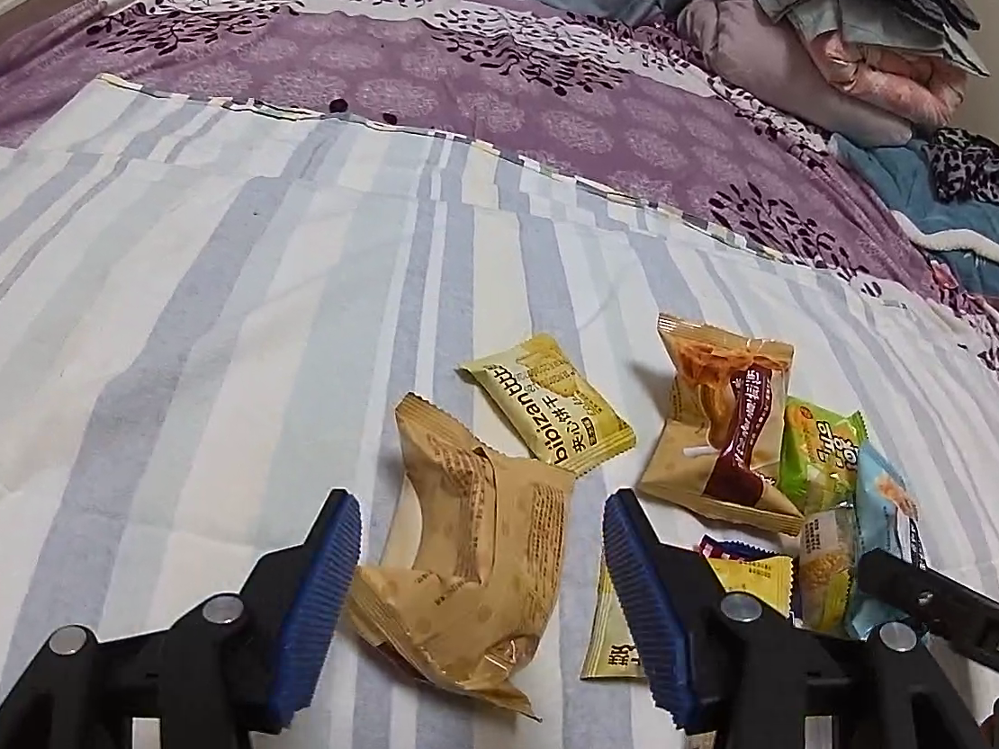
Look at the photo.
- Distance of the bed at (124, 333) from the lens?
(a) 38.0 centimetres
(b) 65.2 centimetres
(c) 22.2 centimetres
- c
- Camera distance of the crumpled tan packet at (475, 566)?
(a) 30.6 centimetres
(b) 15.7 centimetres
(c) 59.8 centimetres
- b
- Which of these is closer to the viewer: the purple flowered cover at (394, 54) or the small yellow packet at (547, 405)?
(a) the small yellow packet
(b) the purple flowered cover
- a
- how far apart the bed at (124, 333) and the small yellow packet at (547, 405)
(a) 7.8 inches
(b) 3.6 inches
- a
